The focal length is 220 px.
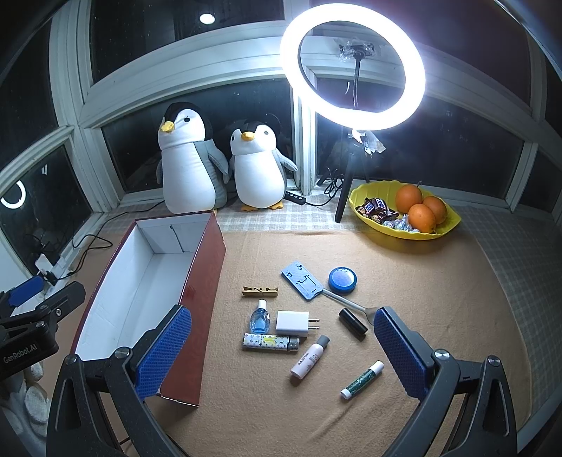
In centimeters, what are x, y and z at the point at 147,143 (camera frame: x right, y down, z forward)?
(-42.3, -31.6, 53.1)

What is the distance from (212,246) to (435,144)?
25.78 inches

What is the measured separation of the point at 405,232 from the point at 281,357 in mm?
322

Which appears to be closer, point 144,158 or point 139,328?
point 139,328

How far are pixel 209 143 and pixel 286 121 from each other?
0.20 metres

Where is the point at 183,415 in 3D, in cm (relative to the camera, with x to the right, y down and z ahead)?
(-13.9, 24.1, 21.2)

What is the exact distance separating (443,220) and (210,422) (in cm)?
61.5

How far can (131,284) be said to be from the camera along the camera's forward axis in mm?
357

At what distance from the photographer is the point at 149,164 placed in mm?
585

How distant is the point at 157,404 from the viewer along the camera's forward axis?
0.22m

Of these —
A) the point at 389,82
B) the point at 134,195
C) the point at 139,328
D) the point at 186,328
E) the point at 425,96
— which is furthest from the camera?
the point at 134,195

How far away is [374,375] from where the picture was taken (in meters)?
0.24

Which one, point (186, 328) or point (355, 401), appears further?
point (355, 401)

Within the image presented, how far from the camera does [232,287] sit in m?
0.38

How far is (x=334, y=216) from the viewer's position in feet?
1.62

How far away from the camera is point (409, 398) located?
20.9cm

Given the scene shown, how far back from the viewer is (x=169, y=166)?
44.9cm

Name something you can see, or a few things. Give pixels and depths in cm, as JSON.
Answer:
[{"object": "wooden clothespin", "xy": [260, 291], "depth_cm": 35.4}, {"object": "blue round tin", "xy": [342, 280], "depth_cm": 35.7}, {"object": "white charger", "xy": [293, 322], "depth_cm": 29.8}, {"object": "spoon", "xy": [346, 303], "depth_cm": 33.5}, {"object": "green stick", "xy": [362, 379], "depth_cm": 23.4}, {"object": "patterned lighter", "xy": [271, 342], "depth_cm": 29.0}]
